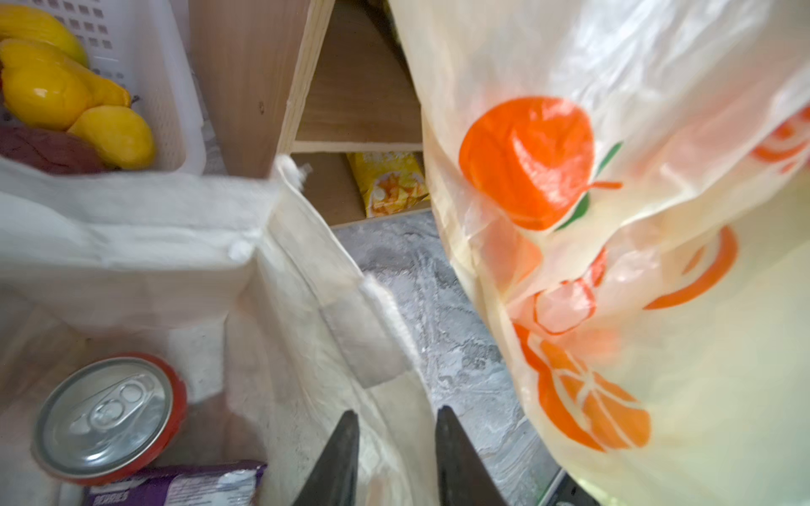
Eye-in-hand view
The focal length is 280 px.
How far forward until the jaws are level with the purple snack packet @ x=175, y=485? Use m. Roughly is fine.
0.05 meters.

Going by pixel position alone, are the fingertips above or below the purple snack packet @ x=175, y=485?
In the picture, the fingertips are above the purple snack packet @ x=175, y=485.

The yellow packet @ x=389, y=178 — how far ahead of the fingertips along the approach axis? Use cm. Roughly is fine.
38 centimeters from the fingertips.

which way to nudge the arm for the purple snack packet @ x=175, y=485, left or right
Left.

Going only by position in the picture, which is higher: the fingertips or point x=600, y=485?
The fingertips are higher in the picture.

